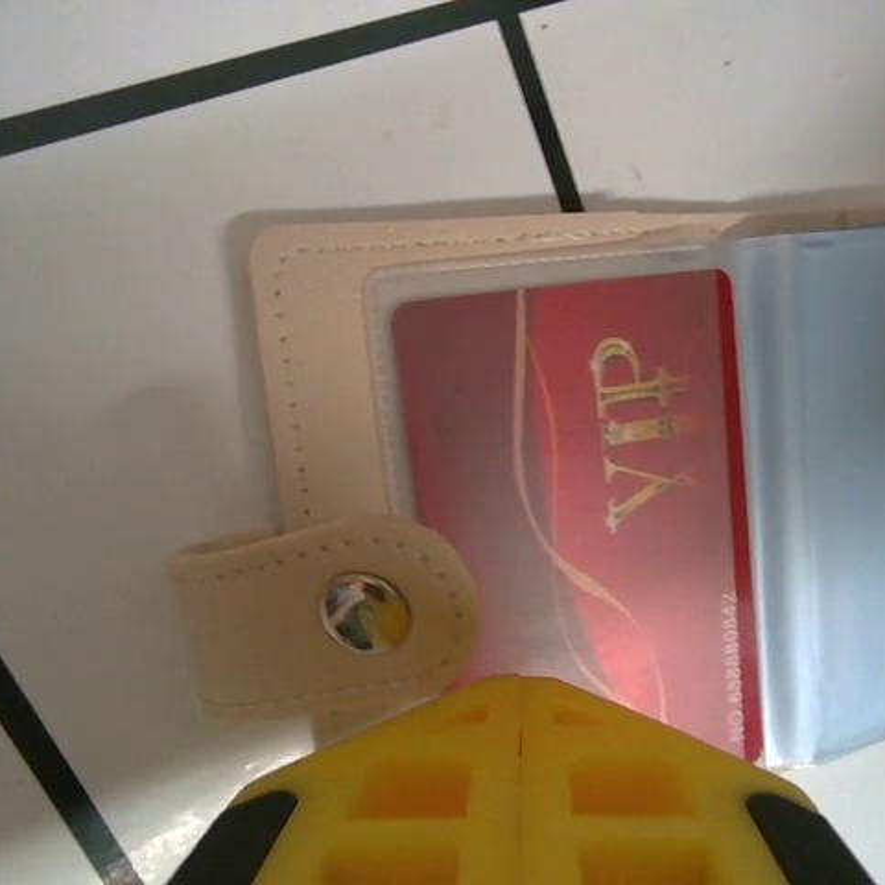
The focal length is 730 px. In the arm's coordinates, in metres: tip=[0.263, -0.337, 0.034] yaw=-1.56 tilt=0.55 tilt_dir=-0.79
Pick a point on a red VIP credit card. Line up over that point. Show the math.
Red VIP credit card: pixel (570, 498)
Where the gripper would land: (475, 666)
Gap right in the picture ≈ 0.015 m
Gap up in the picture ≈ 0.025 m
Picture right, in the arm's axes = (cos(yaw), sin(yaw)) = (cos(-1.56), sin(-1.56)) = (0.011, -1.000)
Picture up, in the arm's axes = (-sin(yaw), cos(yaw)) = (1.000, 0.011)
Move = gap right * picture right + gap up * picture up = 0.015 * (0.011, -1.000) + 0.025 * (1.000, 0.011) = (0.025, -0.015) m
New position = tip + move = (0.263, -0.337) + (0.025, -0.015) = (0.288, -0.352) m
Distance to move = sqrt(0.025^2 + (-0.015)^2) = 0.029 m
Lined up already (within 0.02 m)? 0.029 >= 0.02, so no
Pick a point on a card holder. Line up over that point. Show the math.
Card holder: pixel (321, 351)
Where the gripper would land: (475, 666)
Gap right in the picture ≈ -0.020 m
Gap up in the picture ≈ 0.047 m
Picture right, in the arm's axes = (cos(yaw), sin(yaw)) = (cos(-1.56), sin(-1.56)) = (0.011, -1.000)
Picture up, in the arm's axes = (-sin(yaw), cos(yaw)) = (1.000, 0.011)
Move = gap right * picture right + gap up * picture up = -0.020 * (0.011, -1.000) + 0.047 * (1.000, 0.011) = (0.047, 0.021) m
New position = tip + move = (0.263, -0.337) + (0.047, 0.021) = (0.310, -0.316) m
Distance to move = sqrt(0.047^2 + 0.021^2) = 0.051 m
Lined up already (within 0.02 m)? 0.051 >= 0.02, so no
